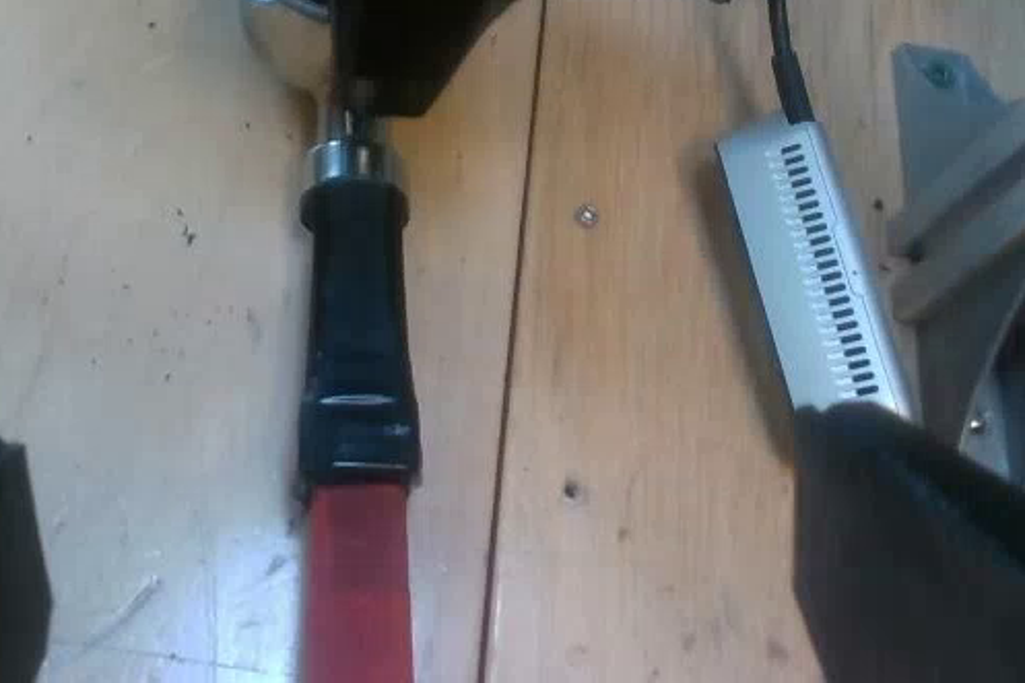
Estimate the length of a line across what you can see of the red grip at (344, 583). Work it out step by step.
Real span ≈ 2.2 cm
Edges: (306, 583), (407, 583)
Apparent span = 407 − 306 = 101 px
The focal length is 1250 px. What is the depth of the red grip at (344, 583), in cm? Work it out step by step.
Depth = focal length × real span / apparent span = 1250 × 2.2 / 101 = 27.2 cm
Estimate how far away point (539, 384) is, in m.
0.298
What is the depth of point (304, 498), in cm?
27.7
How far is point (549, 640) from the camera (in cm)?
27.2
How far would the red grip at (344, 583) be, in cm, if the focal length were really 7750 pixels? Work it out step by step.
Depth = focal length × real span / apparent span = 7750 × 2.2 / 101 = 168.8 cm
